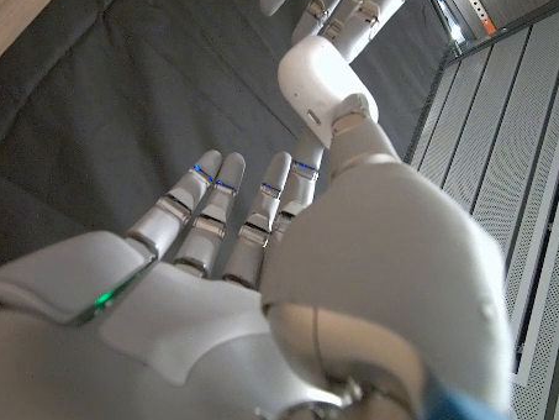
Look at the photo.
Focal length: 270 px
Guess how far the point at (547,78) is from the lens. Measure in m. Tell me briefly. From where the picture was taken, the point at (547,78) is about 1.494 m away.
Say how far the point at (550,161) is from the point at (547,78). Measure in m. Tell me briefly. From the point at (550,161) to the point at (547,78) it is 0.476 m.
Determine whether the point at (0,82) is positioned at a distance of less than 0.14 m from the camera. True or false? False
